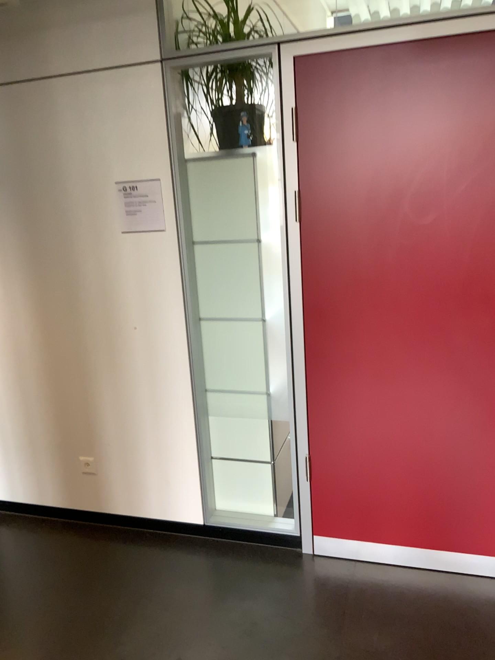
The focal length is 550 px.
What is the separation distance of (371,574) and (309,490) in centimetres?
42

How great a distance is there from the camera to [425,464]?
7.44 feet

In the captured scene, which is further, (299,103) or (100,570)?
(100,570)

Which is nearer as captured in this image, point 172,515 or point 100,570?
point 100,570

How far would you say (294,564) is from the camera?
2.42 meters

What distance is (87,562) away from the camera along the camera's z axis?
99.6 inches

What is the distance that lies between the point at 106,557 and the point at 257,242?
5.27 feet

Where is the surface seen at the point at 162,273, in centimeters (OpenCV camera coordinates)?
(-36, -21, 239)

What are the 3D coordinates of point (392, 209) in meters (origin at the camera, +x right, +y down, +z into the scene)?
(0.54, -0.43, 2.06)

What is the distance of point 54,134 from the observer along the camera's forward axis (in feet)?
7.83

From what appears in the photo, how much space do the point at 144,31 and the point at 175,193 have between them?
632 millimetres

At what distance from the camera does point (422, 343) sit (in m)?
2.15

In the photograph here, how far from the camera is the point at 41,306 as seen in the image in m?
2.65

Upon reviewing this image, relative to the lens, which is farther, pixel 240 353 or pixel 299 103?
pixel 240 353

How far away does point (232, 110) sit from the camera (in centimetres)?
245

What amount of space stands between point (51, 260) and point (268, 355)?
1099mm

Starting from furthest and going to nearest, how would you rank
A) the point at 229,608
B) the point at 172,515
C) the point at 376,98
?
the point at 172,515 → the point at 229,608 → the point at 376,98

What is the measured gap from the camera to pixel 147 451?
2.65m

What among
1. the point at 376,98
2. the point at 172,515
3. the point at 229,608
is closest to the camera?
the point at 376,98

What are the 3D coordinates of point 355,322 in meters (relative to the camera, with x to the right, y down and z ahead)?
(0.44, 0.00, 2.21)

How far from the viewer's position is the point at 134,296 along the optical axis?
247 cm

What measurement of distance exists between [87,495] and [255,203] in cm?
170

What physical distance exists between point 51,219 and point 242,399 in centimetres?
120
